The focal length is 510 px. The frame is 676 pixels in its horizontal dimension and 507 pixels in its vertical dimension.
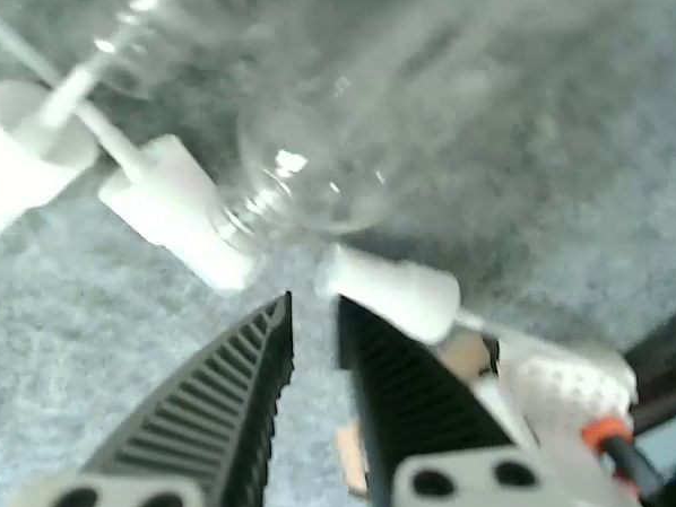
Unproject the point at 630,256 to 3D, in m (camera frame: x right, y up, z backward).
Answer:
(0.104, -0.001, -0.180)

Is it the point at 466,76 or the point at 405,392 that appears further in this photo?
the point at 466,76

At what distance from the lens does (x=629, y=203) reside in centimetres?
16.6

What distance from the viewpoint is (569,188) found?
0.160 m

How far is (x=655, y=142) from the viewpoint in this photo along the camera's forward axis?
0.507 ft

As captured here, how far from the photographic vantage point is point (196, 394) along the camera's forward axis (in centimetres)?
9.7

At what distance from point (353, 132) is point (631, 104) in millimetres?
81

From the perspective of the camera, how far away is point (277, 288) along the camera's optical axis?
16.9 cm

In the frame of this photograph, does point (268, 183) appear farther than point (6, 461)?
No

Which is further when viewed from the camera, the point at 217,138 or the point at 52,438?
the point at 52,438

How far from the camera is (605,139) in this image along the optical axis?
0.151 metres

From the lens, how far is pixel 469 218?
6.36 inches

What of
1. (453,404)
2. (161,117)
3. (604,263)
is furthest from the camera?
(604,263)

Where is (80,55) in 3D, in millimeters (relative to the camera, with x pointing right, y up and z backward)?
(-58, 45, -118)

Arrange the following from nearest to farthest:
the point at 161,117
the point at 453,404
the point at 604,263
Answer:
the point at 453,404, the point at 161,117, the point at 604,263

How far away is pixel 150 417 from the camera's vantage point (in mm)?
91

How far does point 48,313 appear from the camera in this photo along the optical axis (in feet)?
0.544

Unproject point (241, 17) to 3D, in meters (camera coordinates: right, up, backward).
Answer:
(-0.022, 0.054, -0.118)

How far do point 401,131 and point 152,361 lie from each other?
11.9 centimetres

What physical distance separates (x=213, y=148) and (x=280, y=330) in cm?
5.2

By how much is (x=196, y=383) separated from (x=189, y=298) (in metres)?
0.072

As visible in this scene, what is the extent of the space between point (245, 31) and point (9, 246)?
92 millimetres
